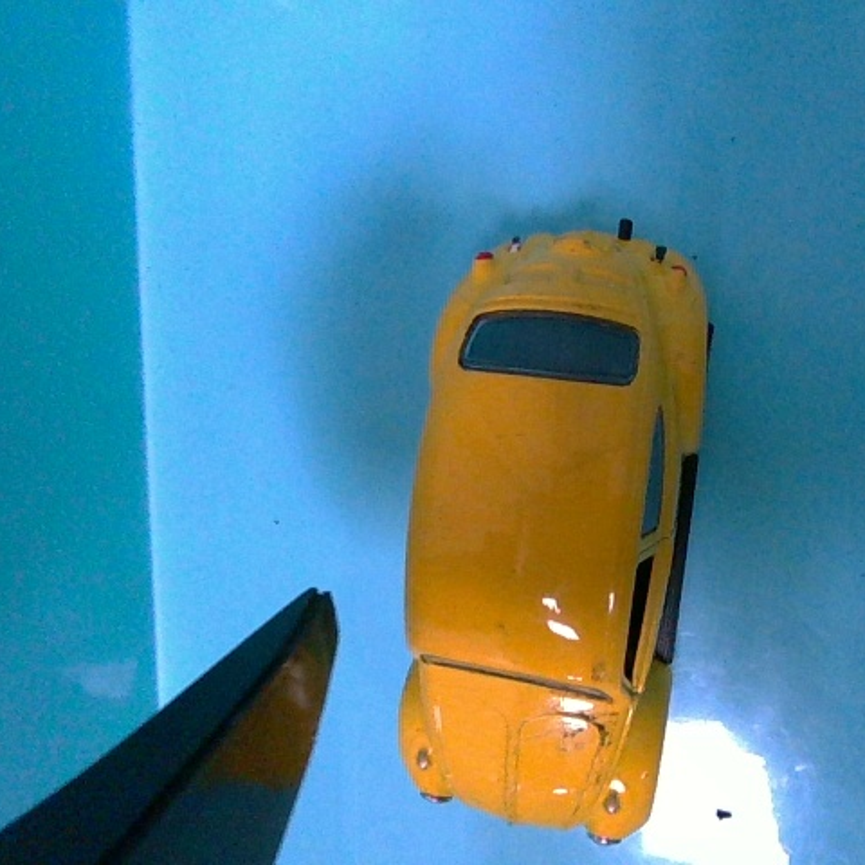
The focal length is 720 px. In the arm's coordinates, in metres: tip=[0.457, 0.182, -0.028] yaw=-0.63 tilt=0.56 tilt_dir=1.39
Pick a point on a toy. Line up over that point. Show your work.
Toy: pixel (552, 543)
Spot straight below the gripper: (604, 594)
Gap right in the picture ≈ -0.005 m
Gap up in the picture ≈ 0.009 m
Picture right, in the arm's axes = (cos(yaw), sin(yaw)) = (cos(-0.63), sin(-0.63)) = (0.808, -0.589)
Picture up, in the arm's axes = (-sin(yaw), cos(yaw)) = (0.589, 0.808)
Move = gap right × picture right + gap up × picture up = -0.005 × (0.808, -0.589) + 0.009 × (0.589, 0.808) = (0.001, 0.010) m
Target = tip + move = (0.457, 0.182) + (0.001, 0.010) = (0.458, 0.192) m
Distance to move = √(0.001² + 0.010²) = 0.010 m
Lined up before the move (within 0.02 m)? 0.010 < 0.02, so yes
